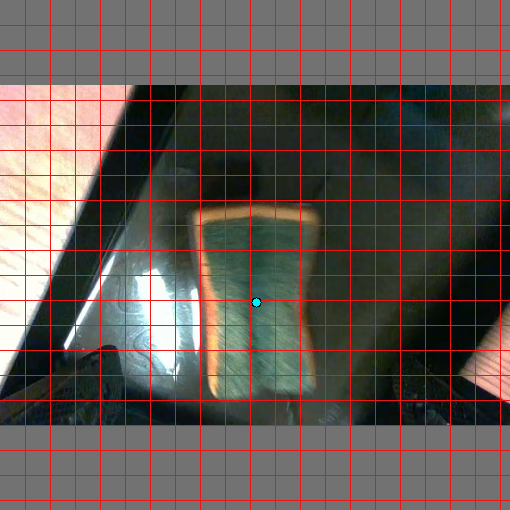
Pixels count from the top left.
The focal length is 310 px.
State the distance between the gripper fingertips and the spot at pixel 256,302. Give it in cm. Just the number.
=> 4.5
